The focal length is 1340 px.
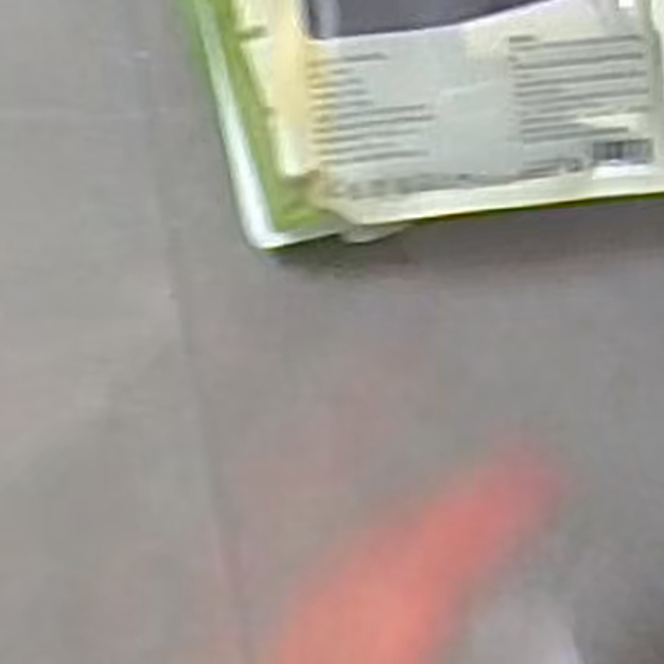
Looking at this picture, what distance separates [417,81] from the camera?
0.49 meters

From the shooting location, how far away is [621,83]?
0.49 metres

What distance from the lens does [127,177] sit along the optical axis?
565mm

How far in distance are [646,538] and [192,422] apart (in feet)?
0.66

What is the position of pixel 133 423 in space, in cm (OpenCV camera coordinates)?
(-8.4, 3.9, 57.3)

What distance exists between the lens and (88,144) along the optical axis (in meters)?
0.56

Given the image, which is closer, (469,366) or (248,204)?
(248,204)

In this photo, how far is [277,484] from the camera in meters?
0.57

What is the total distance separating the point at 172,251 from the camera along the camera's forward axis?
0.57 metres

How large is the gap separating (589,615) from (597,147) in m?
0.21

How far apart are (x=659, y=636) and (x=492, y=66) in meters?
0.26

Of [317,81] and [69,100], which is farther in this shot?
[69,100]

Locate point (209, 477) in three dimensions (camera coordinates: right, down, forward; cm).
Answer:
(-5.2, 6.1, 57.4)

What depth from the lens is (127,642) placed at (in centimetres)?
57.0

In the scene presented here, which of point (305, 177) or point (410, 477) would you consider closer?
point (305, 177)

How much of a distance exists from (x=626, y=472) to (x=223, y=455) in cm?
17.2

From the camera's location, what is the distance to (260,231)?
523 millimetres

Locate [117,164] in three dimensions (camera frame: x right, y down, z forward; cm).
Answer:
(-9.1, -7.1, 56.4)

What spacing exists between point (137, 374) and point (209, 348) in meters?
0.03

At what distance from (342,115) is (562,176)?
0.09m

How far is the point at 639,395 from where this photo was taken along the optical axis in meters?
0.58
